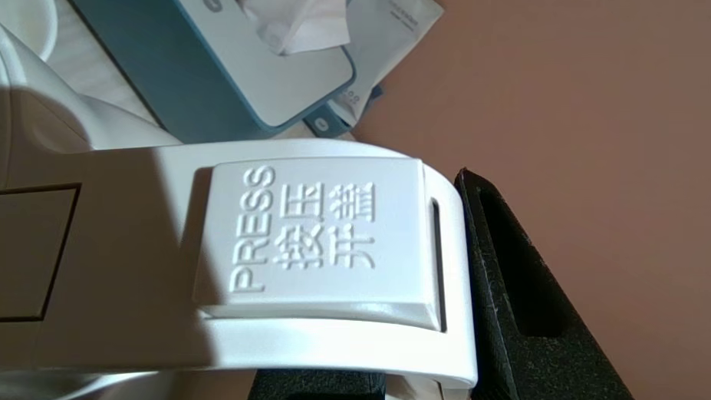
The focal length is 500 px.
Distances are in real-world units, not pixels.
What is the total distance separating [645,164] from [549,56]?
13.3 cm

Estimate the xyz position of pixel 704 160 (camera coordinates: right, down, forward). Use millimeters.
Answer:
(295, -33, 401)

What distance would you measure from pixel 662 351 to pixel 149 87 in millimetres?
604

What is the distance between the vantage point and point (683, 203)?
0.43 meters

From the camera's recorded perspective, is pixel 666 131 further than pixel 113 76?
Yes

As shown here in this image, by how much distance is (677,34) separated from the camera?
0.35m

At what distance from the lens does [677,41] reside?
354 millimetres

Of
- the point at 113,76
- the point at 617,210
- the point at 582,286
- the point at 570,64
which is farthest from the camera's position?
the point at 582,286

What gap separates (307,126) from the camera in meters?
0.47

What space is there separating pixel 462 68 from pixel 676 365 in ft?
1.47

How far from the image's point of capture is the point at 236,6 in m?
0.33

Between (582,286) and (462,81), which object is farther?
(582,286)

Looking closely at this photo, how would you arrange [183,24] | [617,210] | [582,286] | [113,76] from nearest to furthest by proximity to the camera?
[183,24] → [113,76] → [617,210] → [582,286]

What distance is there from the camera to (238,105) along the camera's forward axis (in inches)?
12.08

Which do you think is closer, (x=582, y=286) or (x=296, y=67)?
(x=296, y=67)

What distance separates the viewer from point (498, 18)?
0.40 m

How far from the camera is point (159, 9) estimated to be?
0.30 meters

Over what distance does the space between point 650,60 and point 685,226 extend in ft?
0.58

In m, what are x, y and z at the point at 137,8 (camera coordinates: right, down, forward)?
(-0.136, -0.120, 0.313)

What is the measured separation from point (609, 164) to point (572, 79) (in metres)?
0.09

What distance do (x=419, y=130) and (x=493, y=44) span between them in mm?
117

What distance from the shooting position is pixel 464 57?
1.403 feet

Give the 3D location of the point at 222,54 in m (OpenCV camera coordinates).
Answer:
(-0.080, -0.088, 0.303)
